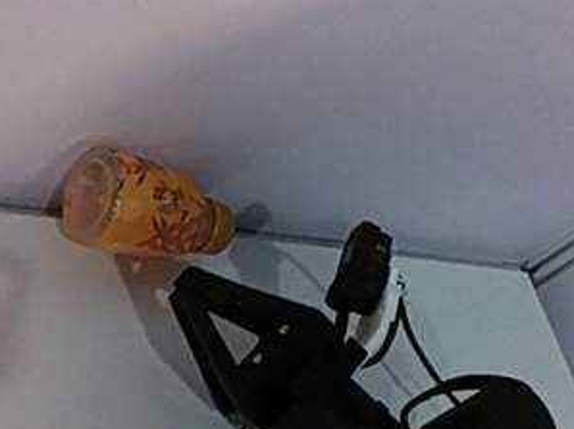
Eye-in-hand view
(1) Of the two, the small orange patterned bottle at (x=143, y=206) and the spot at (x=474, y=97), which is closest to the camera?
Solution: small orange patterned bottle at (x=143, y=206)
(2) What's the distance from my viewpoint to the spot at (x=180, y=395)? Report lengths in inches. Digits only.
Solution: 16.0
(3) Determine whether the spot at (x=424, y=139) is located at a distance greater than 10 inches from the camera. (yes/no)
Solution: Yes.
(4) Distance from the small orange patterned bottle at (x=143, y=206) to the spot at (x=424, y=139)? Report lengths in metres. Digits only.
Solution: 0.227
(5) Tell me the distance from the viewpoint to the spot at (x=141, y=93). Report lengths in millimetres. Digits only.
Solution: 379
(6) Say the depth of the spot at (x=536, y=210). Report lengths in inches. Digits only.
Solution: 26.3
